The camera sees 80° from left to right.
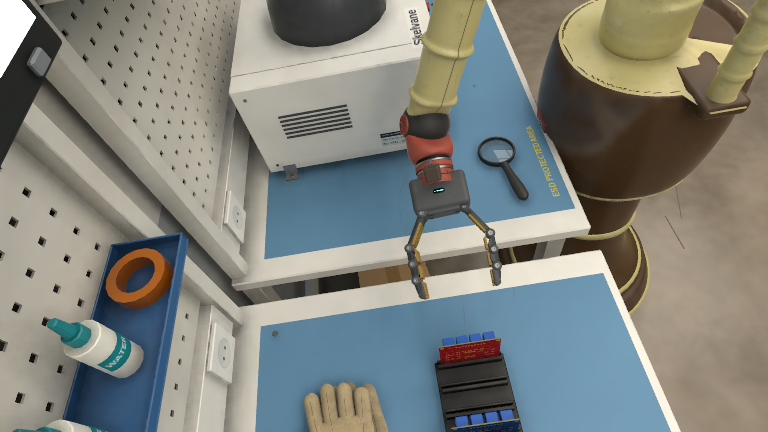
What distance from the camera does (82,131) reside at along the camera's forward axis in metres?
0.602

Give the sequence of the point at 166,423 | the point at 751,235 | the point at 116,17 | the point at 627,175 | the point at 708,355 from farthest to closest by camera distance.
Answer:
the point at 751,235 > the point at 708,355 > the point at 627,175 > the point at 116,17 > the point at 166,423

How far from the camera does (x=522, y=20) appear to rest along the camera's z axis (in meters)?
2.683

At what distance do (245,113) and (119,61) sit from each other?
0.291m

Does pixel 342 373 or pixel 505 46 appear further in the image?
pixel 505 46

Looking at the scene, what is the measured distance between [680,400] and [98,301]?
166.6 centimetres

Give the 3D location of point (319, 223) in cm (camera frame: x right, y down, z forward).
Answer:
(-14.2, 1.7, 101.0)

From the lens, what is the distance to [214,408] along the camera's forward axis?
0.748 meters

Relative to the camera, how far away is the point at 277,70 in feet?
3.000

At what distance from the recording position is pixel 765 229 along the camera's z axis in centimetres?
175.5

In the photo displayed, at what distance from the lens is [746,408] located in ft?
4.702

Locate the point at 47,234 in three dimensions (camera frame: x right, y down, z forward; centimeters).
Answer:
(-35.6, 2.0, 48.4)

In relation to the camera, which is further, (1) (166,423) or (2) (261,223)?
(2) (261,223)

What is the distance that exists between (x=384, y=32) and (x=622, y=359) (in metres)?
0.753

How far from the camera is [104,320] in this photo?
1.764 feet

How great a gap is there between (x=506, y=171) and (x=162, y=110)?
0.687 meters

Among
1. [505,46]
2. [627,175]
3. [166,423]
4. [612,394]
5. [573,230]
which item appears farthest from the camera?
[505,46]

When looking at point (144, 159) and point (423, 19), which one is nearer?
point (144, 159)

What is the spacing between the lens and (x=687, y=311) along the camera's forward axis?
1624 mm

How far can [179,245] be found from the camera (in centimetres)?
56.6

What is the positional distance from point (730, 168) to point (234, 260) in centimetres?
205.2

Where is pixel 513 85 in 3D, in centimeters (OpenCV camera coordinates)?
(33.1, -33.4, 116.9)

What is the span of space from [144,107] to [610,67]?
83.3 centimetres
